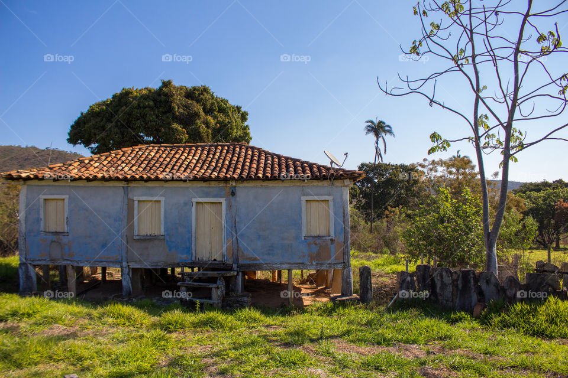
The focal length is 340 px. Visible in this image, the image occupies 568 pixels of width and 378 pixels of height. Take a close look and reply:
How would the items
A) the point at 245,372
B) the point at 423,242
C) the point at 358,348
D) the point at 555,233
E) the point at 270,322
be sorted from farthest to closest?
the point at 555,233 → the point at 423,242 → the point at 270,322 → the point at 358,348 → the point at 245,372

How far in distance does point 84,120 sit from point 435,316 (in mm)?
20964

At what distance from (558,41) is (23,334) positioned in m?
12.9

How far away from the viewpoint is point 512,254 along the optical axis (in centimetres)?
1167

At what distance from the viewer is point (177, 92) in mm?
20344

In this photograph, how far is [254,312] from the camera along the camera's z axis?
8.38 meters

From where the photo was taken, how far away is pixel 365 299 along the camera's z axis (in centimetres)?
937

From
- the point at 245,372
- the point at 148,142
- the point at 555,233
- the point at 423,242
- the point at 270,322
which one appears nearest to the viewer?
the point at 245,372

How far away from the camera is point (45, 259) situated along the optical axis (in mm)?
10750

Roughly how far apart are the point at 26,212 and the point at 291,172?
27.5 feet

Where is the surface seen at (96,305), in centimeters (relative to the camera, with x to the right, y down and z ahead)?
(-493, 308, 899)

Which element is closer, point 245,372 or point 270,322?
point 245,372

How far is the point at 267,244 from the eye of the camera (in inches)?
413

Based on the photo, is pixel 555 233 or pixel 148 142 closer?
pixel 148 142

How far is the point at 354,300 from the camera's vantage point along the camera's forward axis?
9398 mm

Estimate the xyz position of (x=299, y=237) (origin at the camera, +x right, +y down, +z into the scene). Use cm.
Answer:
(46, 147, 1044)

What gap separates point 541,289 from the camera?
723 cm

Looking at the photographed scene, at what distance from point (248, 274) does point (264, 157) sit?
5.85 m

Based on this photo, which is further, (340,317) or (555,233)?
(555,233)

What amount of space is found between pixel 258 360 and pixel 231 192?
18.8ft

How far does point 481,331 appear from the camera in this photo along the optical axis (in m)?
6.87

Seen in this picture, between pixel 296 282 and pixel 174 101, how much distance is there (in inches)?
500

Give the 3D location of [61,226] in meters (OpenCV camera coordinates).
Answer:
(-7.03, 1.19, 10.81)
